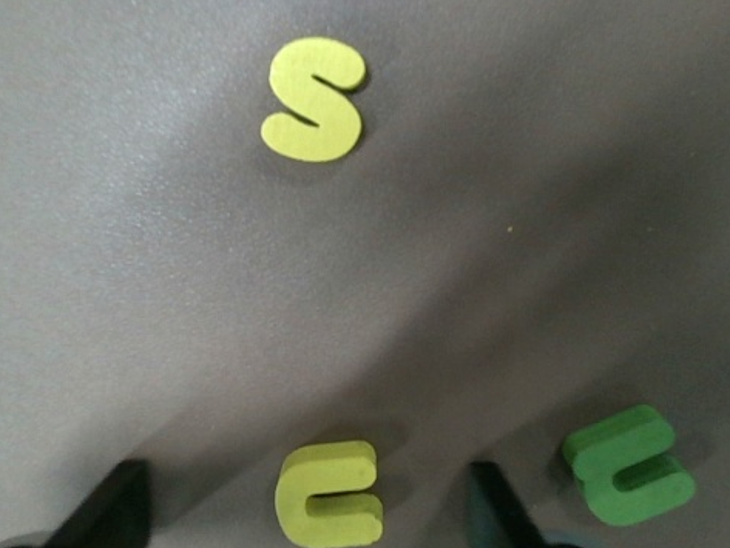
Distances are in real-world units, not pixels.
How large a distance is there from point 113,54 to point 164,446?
8.9 cm

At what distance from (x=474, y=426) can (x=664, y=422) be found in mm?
41

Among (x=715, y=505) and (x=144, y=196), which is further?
(x=715, y=505)

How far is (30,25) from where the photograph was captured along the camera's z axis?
119 millimetres

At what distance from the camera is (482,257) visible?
0.133 m

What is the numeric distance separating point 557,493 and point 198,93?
12.4 cm

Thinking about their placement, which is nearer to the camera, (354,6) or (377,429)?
(354,6)

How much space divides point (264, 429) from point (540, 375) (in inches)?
2.57

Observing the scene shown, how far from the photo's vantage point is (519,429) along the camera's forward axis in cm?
14.3

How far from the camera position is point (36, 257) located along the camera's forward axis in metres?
0.130

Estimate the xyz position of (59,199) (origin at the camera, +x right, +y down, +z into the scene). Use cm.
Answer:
(-6.7, -1.6, 12.7)

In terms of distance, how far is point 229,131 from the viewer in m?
0.125

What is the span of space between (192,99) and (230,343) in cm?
5.4

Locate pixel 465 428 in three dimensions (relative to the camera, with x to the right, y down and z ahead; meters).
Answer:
(0.023, 0.036, 0.142)

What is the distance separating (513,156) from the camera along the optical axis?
0.128 meters

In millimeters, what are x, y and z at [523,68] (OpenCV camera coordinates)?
(33, -43, 123)

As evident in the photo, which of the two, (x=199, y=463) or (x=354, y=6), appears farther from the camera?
(x=199, y=463)

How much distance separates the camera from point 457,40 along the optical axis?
0.400 feet

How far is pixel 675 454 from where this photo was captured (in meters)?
0.145

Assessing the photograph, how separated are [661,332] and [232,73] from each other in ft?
0.363

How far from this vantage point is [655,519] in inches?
5.87
